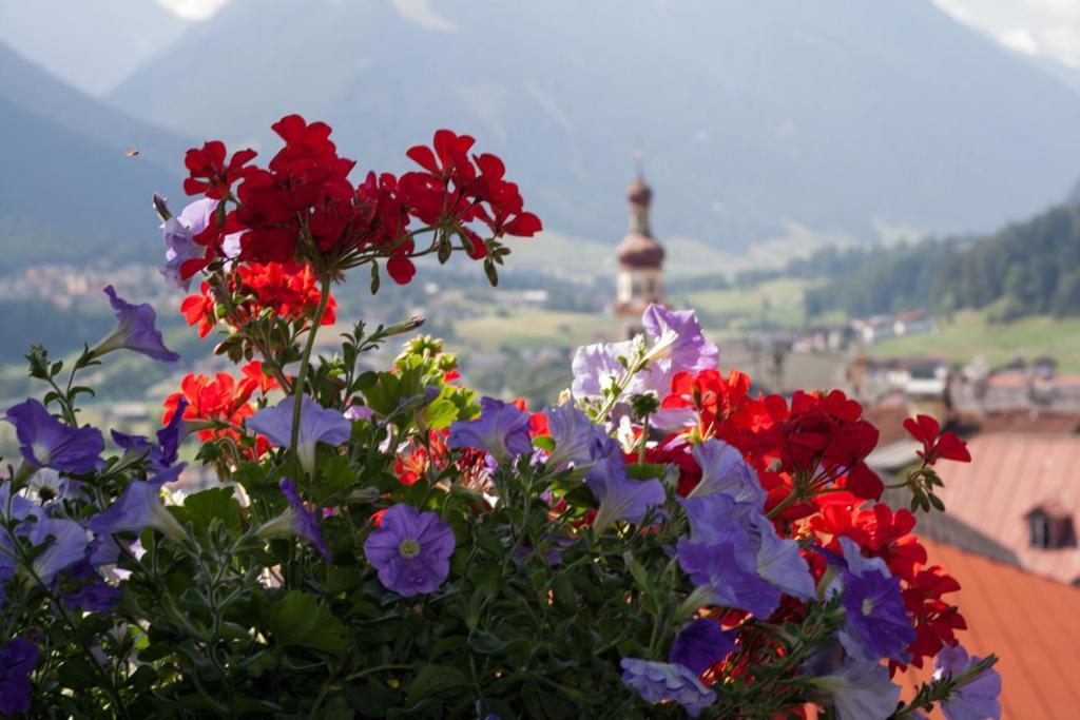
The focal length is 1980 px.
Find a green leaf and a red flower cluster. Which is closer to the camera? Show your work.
Green leaf: at (306, 624), depth: about 118.8 cm
Red flower cluster: at (347, 212), depth: about 131.1 cm
Comparison: 118.8 < 131.1
Closer: green leaf
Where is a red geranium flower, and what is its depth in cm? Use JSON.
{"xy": [214, 170], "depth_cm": 131.0}
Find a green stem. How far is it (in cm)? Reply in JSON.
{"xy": [307, 356], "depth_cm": 134.8}
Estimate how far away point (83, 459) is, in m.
1.32
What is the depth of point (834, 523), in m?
1.44
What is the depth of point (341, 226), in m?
1.31
